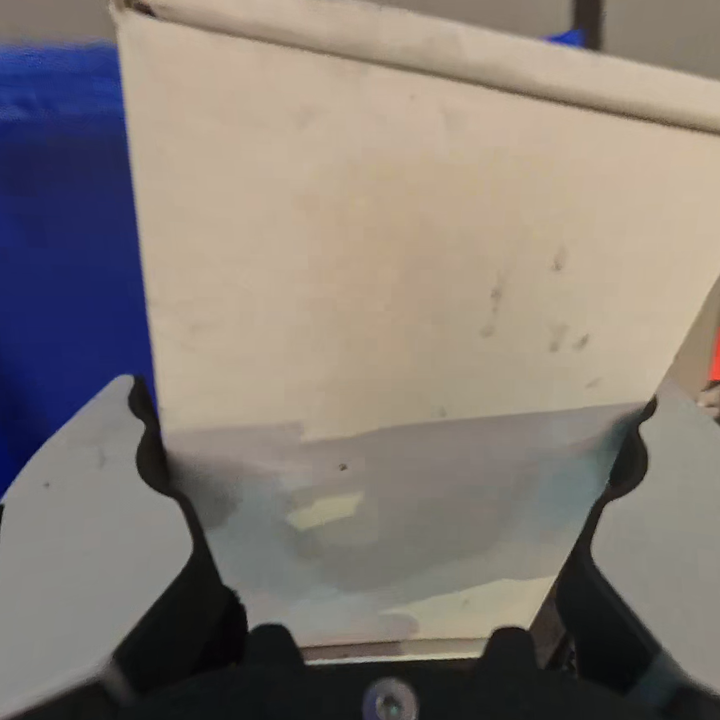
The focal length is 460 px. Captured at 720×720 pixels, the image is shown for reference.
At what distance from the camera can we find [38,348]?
24.9 centimetres

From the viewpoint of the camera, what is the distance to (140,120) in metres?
0.068

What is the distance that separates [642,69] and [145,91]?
0.227 ft

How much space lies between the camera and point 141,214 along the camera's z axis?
7.4 centimetres

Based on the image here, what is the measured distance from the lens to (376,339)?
8.7cm

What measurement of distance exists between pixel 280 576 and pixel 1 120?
0.224m

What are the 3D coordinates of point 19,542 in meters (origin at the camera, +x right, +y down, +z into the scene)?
(-0.052, 0.029, 0.074)

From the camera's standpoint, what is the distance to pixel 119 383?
114mm

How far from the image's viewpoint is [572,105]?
0.069 m

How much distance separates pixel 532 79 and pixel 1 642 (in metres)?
0.103

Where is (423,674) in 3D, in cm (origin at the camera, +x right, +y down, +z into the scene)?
(0.7, 3.6, 4.9)

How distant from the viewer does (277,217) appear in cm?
7.5

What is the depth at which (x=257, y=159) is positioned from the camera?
0.233ft

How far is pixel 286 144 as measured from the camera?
7.0 centimetres

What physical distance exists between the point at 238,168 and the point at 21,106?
14.0 cm

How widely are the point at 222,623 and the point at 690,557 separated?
0.320 feet

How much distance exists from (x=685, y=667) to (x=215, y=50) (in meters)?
0.098

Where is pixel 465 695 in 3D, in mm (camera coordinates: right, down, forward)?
(12, 37, 47)
